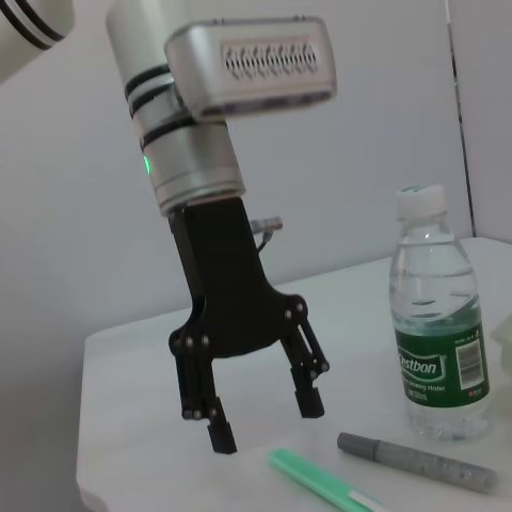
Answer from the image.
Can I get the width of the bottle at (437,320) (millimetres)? about 60 mm
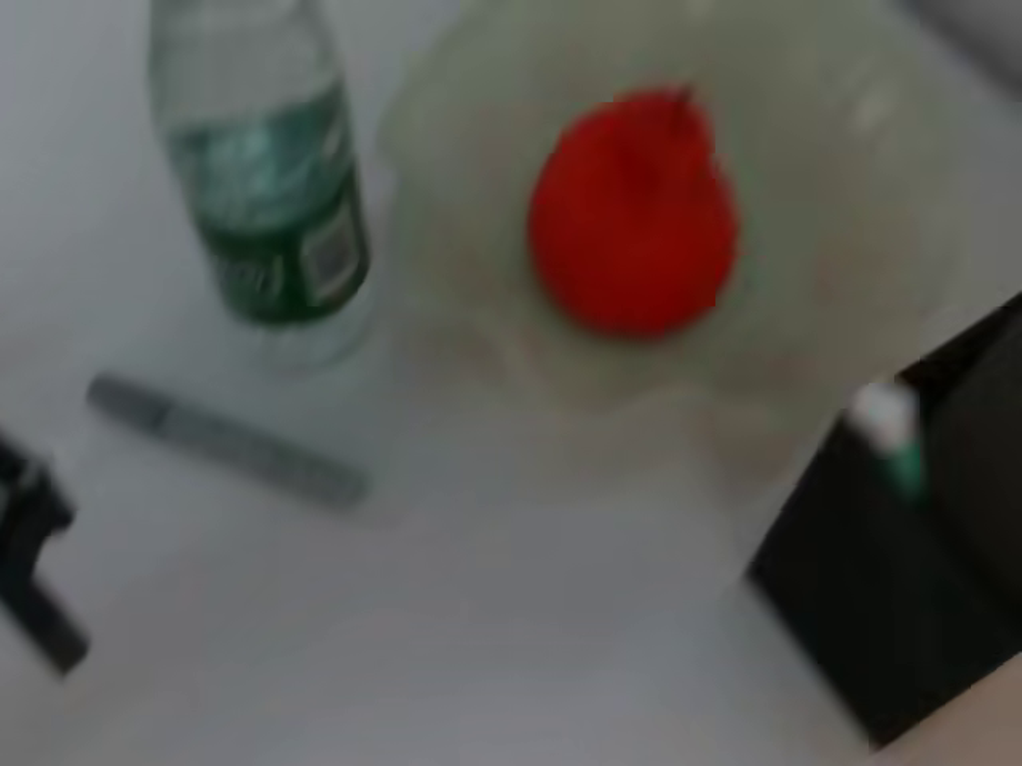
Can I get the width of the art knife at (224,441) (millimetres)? about 18 mm
